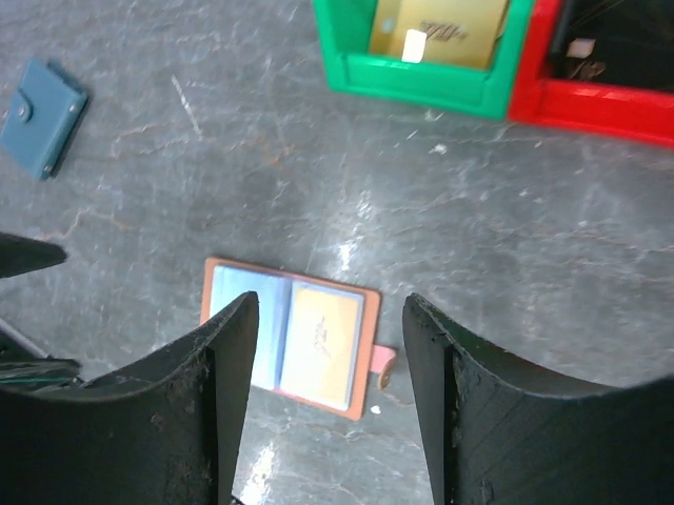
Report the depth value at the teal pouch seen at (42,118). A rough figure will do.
42 cm
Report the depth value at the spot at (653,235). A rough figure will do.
25 cm
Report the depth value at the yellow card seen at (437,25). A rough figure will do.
28 cm
